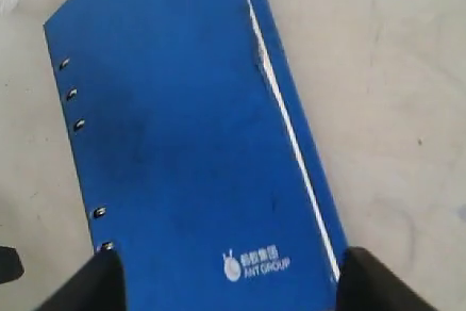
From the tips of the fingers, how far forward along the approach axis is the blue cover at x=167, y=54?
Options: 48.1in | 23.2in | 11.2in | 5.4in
5.4in

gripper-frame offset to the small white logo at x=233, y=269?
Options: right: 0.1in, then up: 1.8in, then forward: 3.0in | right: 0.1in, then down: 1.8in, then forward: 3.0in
right: 0.1in, then down: 1.8in, then forward: 3.0in

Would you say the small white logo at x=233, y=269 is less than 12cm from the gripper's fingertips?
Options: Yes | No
Yes

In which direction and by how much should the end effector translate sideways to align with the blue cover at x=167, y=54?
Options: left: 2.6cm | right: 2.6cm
left: 2.6cm

